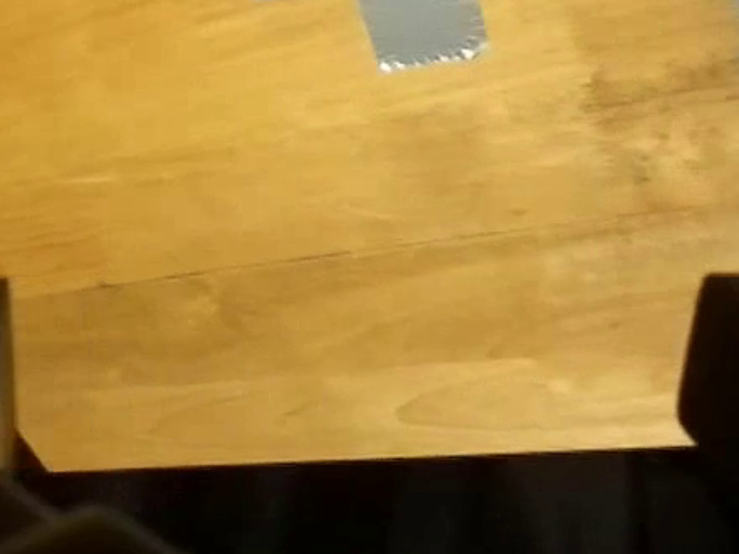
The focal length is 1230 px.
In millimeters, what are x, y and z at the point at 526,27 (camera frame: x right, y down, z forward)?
(61, -99, 506)

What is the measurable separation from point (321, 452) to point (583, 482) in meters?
0.145

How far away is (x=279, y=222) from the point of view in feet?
1.988

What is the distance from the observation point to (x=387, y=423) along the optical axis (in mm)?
694

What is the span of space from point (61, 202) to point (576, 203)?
259 mm

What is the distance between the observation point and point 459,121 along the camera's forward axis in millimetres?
543

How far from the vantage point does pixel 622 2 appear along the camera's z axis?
1.607ft

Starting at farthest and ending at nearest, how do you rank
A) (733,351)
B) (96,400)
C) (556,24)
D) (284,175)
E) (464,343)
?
(96,400) → (464,343) → (284,175) → (556,24) → (733,351)

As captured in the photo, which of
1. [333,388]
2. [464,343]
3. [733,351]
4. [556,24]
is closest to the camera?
[733,351]

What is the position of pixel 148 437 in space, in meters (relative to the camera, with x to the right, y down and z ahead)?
(-0.137, 0.100, 0.755)

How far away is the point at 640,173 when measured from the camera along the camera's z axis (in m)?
0.544

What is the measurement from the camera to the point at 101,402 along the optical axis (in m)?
0.742

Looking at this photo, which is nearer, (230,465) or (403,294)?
(403,294)

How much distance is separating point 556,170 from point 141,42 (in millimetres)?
191

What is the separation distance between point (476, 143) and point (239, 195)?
0.397ft

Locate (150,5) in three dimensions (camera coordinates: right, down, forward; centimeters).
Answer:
(-9.6, -11.9, 53.3)

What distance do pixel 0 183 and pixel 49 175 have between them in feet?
0.106

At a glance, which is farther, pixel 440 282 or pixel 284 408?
pixel 284 408

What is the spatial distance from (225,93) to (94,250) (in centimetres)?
14.2

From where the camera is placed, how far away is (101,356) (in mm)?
711

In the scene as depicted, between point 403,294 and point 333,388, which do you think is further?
point 333,388

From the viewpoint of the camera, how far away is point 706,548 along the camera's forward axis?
648 millimetres

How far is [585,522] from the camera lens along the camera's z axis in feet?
2.233
